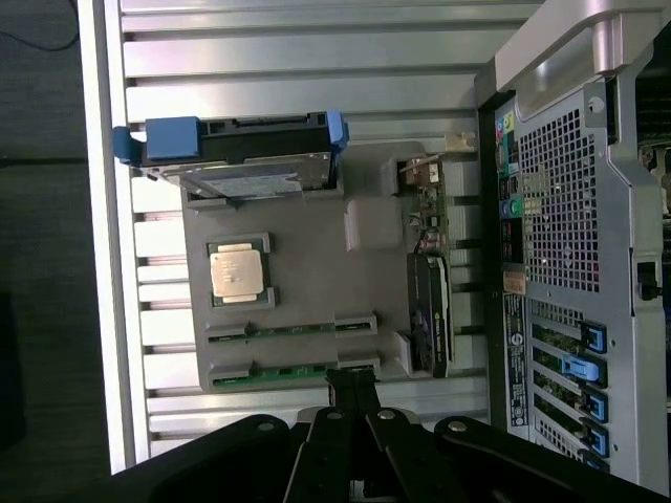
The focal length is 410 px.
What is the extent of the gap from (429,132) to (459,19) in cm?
10.7

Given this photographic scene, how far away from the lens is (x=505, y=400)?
0.367m

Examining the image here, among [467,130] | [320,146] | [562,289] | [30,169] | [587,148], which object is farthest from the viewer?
[30,169]

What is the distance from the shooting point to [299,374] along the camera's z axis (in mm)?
348

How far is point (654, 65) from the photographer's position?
347 millimetres

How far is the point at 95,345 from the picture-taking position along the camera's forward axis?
1.199m

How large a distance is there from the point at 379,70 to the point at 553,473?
0.359 meters

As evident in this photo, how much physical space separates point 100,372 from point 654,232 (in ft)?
4.443

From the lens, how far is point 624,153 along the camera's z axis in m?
0.223

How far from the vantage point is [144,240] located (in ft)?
1.206

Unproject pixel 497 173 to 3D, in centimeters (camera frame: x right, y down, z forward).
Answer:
(14.1, -7.2, 35.7)

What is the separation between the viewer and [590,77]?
0.755 feet

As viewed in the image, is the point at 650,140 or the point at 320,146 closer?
the point at 320,146

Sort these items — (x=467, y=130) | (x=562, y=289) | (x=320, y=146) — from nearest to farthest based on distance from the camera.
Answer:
(x=320, y=146) < (x=562, y=289) < (x=467, y=130)

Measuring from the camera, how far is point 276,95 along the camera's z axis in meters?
0.369

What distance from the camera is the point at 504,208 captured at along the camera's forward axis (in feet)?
1.150

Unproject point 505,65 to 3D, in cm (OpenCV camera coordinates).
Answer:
(12.6, -14.1, 30.2)

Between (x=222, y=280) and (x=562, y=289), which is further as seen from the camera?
(x=222, y=280)

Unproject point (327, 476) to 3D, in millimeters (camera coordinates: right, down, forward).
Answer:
(-1, 42, 78)

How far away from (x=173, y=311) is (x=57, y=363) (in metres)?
1.099

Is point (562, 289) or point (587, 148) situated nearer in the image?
point (587, 148)

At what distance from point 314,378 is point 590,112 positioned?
0.292 metres

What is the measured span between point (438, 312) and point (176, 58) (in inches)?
12.35
